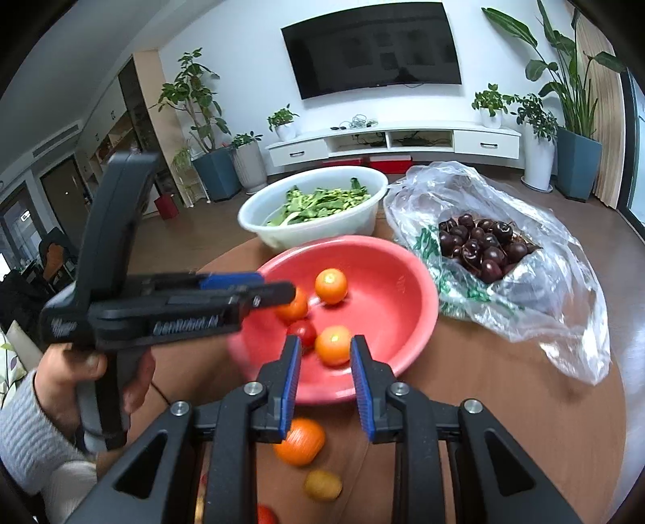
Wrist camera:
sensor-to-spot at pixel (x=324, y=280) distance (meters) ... 0.27
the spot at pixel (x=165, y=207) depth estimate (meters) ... 2.47
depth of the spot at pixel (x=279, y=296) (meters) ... 0.18
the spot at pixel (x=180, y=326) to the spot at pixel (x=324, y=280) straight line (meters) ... 0.18
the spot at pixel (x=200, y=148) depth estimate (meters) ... 2.10
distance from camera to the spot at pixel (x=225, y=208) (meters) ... 2.15
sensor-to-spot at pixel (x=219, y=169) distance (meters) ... 2.07
